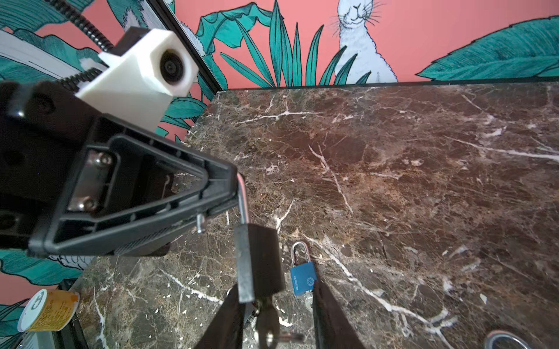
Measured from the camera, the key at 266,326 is 85mm away.
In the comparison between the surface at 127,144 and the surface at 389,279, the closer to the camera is the surface at 127,144.
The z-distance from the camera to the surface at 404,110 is 368mm.
